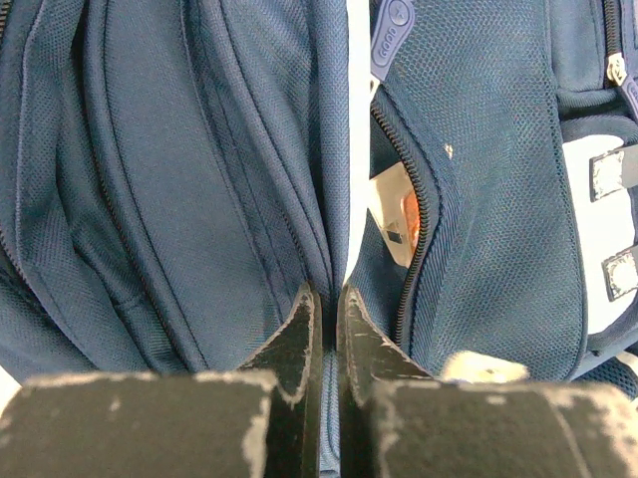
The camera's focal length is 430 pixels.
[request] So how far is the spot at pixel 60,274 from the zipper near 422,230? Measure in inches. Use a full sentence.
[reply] The spot at pixel 60,274 and the zipper near 422,230 are 5.0 in apart.
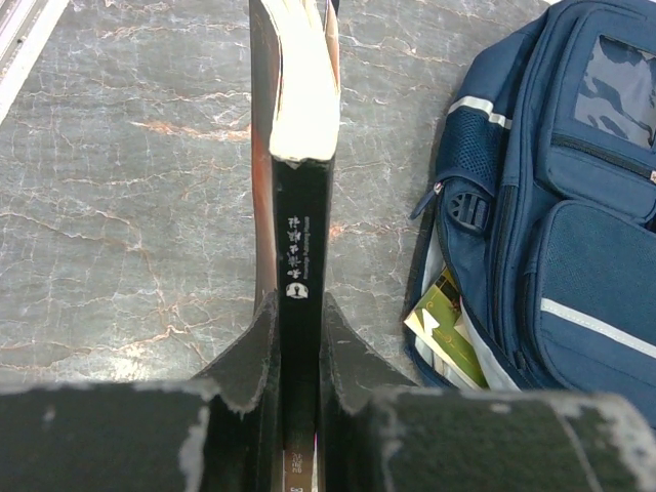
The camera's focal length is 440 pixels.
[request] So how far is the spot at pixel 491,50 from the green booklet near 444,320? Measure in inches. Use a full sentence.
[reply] The spot at pixel 491,50 and the green booklet near 444,320 are 9.9 in apart.
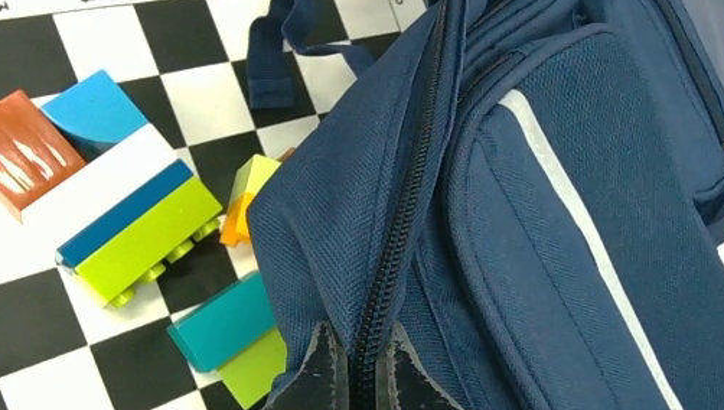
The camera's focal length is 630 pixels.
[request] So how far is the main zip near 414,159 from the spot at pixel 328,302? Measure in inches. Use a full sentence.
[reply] The main zip near 414,159 and the spot at pixel 328,302 are 1.7 in apart.
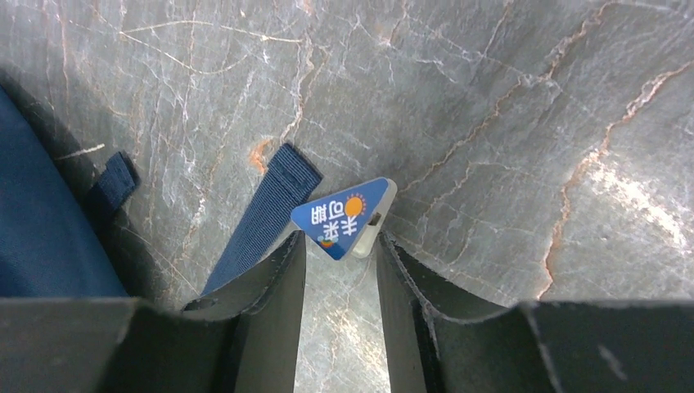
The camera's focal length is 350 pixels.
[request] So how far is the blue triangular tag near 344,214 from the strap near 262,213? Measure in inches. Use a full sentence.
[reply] The blue triangular tag near 344,214 and the strap near 262,213 are 2.1 in apart.
